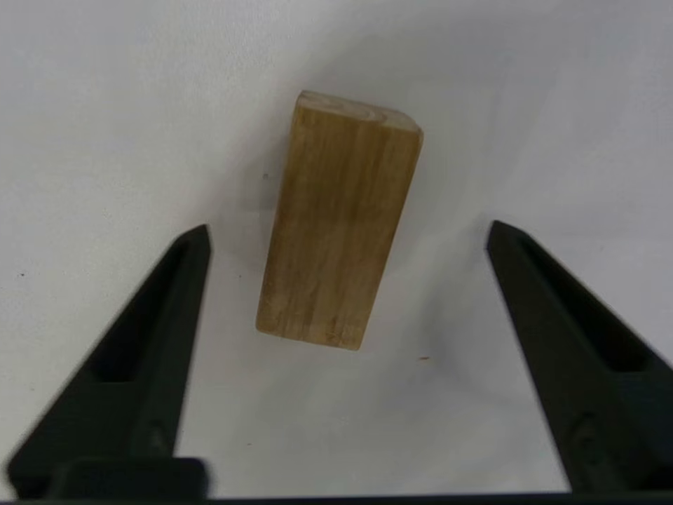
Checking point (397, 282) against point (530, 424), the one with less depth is point (397, 282).
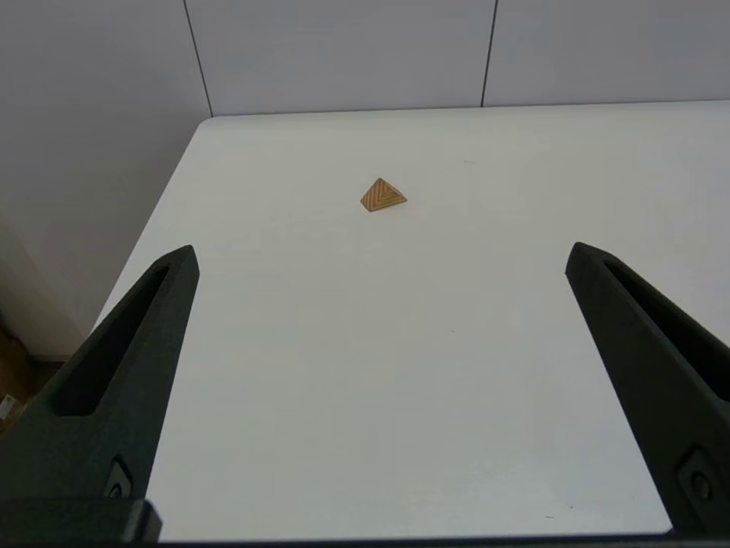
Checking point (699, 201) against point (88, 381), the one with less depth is point (88, 381).
